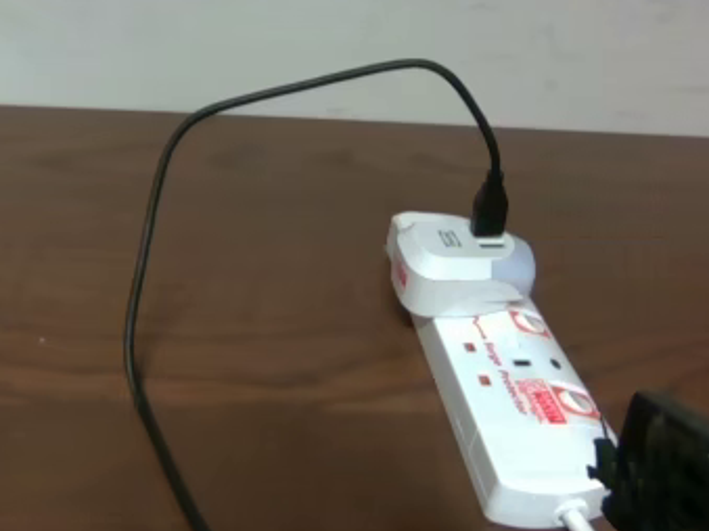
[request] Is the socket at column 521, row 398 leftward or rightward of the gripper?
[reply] Pretty sure it's right.
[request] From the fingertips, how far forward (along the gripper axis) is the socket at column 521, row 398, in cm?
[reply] 16.4cm forward.
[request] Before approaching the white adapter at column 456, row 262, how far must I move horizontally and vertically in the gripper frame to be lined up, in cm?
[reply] Shift 9.6cm right and 9.1cm down.
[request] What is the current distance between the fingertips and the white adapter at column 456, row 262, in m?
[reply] 0.265m in a straight line.
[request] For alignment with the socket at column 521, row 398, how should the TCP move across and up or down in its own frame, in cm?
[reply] Shift 11.2cm right and 12.3cm down.
